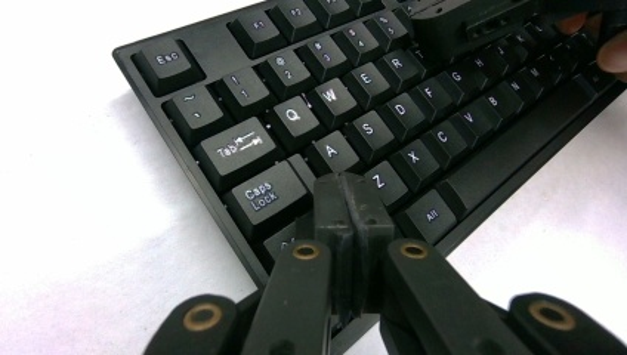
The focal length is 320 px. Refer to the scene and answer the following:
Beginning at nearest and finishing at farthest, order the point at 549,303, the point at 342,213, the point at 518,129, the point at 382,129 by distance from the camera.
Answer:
the point at 549,303, the point at 342,213, the point at 382,129, the point at 518,129

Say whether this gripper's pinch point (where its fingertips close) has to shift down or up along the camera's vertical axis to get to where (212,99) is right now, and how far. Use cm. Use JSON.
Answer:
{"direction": "up", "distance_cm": 3.3}

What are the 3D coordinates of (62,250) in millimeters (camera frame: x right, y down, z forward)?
(-77, 23, 98)

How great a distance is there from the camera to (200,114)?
4.21 inches

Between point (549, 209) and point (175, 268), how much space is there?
0.170 meters

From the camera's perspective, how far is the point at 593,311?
0.460 ft

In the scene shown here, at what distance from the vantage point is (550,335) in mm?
48

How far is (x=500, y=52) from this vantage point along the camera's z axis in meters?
0.160

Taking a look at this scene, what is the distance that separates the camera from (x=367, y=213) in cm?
7.4

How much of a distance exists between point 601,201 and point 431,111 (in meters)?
0.114

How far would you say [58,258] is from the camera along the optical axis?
0.320 feet

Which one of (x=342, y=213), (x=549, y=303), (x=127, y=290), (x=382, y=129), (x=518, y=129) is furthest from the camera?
(x=518, y=129)

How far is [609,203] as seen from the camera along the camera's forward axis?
0.550ft

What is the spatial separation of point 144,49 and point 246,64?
3.5 cm

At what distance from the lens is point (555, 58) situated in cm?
17.1

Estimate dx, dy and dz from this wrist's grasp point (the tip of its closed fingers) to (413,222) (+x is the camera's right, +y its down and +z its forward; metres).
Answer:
(0.025, 0.009, 0.001)

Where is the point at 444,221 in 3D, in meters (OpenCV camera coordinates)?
(0.049, 0.016, 0.117)

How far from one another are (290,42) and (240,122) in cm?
4.3

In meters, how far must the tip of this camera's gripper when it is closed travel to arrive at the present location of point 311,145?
0.021

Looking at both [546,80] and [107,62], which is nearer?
[107,62]

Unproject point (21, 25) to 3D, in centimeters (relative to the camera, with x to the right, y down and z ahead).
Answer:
(-11.1, -5.8, 12.2)

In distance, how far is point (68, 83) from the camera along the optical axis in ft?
0.387

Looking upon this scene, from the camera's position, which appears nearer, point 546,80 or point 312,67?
point 312,67

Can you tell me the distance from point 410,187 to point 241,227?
65mm

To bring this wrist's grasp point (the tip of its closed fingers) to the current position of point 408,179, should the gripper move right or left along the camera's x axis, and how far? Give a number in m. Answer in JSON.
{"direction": "right", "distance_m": 0.026}

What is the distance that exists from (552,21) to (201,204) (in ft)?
0.496

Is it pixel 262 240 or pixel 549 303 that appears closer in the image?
pixel 549 303
